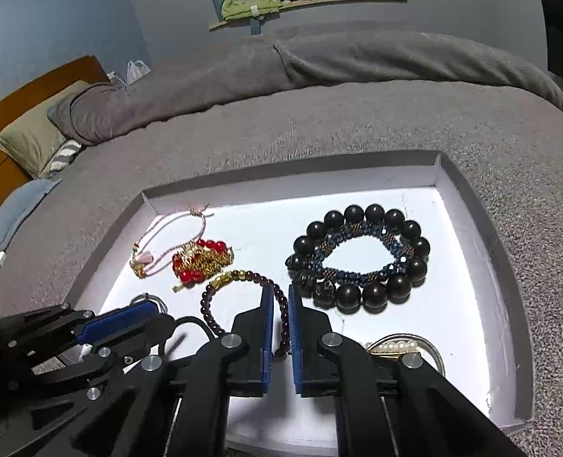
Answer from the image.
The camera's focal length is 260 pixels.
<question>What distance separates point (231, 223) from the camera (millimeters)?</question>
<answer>About 217 mm.</answer>
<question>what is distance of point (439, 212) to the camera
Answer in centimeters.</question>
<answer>16.3 cm or so.</answer>
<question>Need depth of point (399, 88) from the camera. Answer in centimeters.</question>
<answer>Estimated at 39.2 cm.</answer>
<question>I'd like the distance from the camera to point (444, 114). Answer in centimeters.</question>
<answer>Estimated at 28.3 cm.</answer>
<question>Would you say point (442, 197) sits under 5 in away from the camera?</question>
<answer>no</answer>
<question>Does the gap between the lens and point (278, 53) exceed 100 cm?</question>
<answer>no</answer>
